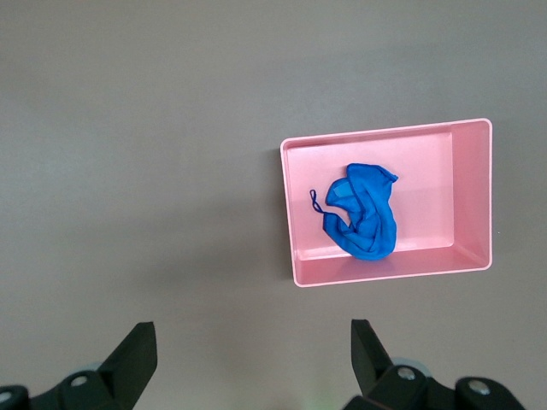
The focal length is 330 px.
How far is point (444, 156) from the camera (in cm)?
60.0
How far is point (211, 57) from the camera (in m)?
0.585
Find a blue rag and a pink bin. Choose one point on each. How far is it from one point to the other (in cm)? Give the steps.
Blue rag: at (368, 219), depth ≈ 59.4 cm
Pink bin: at (471, 187), depth ≈ 55.8 cm
Offset in the image plane ≈ 17.4 cm
Depth offset = 59.4 − 55.8 = 3.6 cm
Straight-line distance = √(offset in the image plane² + depth offset²) = √(17.4² + 3.6²) = 17.8 cm
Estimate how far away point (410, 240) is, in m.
0.629
